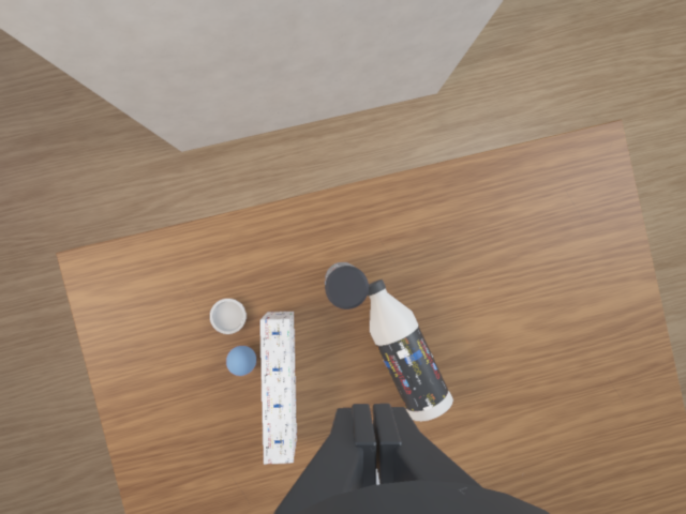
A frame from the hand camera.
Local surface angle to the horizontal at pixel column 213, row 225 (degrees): 0
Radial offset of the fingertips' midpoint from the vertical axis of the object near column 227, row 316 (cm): 16.7
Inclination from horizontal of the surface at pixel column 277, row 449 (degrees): 0
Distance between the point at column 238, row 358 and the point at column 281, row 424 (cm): 10.9
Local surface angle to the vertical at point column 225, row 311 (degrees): 90
